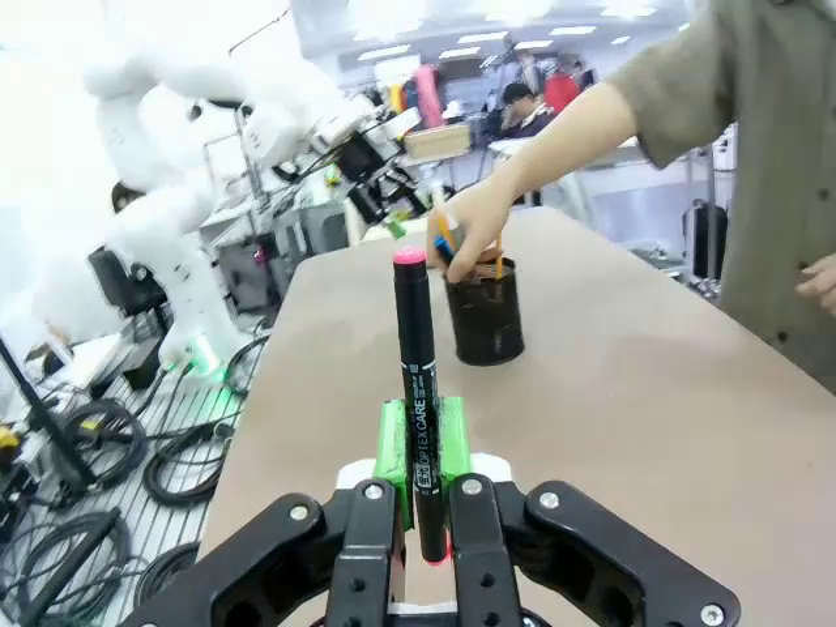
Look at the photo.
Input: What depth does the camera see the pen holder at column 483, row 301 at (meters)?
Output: 0.478
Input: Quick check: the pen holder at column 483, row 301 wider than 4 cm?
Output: yes
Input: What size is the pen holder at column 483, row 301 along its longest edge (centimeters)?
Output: 10.5
